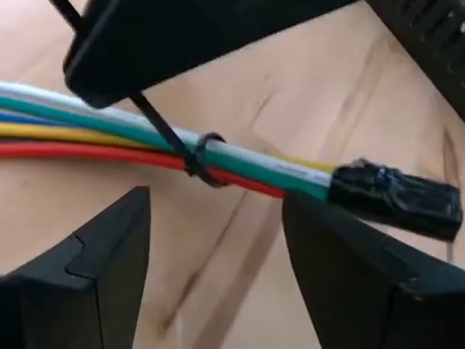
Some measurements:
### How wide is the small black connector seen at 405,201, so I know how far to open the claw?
1.6 centimeters

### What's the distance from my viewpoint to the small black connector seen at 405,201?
10.6 centimeters

